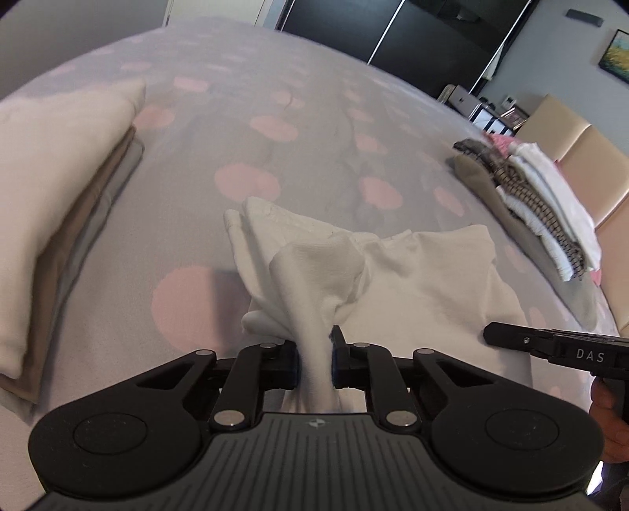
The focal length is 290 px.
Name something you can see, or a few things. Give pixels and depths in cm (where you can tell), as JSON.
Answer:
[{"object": "white knit cotton garment", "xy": [413, 282]}, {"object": "grey pink-dotted bed sheet", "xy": [275, 98], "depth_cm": 48.5}]

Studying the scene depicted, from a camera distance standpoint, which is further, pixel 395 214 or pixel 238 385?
pixel 395 214

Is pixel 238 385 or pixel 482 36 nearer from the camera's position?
pixel 238 385

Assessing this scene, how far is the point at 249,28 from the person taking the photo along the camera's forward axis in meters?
0.973

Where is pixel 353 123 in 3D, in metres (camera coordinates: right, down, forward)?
(0.074, -0.285, 0.552)

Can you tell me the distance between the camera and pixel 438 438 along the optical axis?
5.2 centimetres

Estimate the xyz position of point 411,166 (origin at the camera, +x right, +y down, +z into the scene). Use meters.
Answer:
(0.183, -0.186, 0.530)

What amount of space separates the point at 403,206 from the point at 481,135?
1.357 metres

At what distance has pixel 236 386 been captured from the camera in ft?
0.248

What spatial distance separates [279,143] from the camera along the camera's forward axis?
0.382 m

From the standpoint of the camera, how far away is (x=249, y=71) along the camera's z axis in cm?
55.4

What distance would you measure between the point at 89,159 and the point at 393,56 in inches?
101.76

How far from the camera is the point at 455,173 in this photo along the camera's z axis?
25.40 inches

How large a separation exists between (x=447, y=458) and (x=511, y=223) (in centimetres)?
66.5

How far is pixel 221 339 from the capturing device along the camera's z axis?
195 millimetres

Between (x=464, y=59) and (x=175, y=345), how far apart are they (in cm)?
288.5

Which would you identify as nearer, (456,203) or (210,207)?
(210,207)

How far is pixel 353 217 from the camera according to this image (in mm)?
337
